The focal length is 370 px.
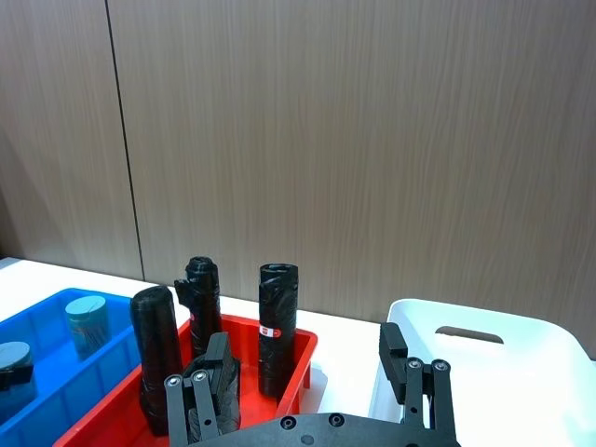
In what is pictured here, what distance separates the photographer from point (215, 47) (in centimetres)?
55.4

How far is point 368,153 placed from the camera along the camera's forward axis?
1.749ft

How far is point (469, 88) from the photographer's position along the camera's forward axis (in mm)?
464

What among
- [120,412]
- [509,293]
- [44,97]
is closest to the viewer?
[120,412]

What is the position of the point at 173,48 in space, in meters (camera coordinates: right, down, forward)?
(-0.194, -0.277, 0.575)

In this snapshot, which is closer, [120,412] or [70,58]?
[120,412]

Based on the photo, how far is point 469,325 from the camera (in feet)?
1.460

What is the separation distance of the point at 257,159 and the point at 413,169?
0.241 meters

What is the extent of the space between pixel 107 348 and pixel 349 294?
0.367 meters

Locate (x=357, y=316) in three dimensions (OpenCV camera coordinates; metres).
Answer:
(0.104, 0.159, 0.630)

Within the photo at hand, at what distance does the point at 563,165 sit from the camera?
1.503 feet

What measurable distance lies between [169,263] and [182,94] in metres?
0.314

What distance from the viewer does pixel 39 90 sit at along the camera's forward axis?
66.5 centimetres

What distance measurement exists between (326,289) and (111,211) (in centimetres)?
43.9

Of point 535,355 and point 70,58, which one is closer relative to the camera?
point 535,355

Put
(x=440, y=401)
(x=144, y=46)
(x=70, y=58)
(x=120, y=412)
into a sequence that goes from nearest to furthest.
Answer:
(x=440, y=401)
(x=120, y=412)
(x=144, y=46)
(x=70, y=58)

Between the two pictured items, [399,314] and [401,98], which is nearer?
[399,314]

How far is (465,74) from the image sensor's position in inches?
18.10

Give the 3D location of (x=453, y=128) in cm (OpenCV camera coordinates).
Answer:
(21.0, -12.6, 48.6)

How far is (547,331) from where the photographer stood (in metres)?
0.414

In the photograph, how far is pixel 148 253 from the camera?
0.715 metres

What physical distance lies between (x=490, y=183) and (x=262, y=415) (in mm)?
416

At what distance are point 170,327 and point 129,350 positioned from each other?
144 millimetres
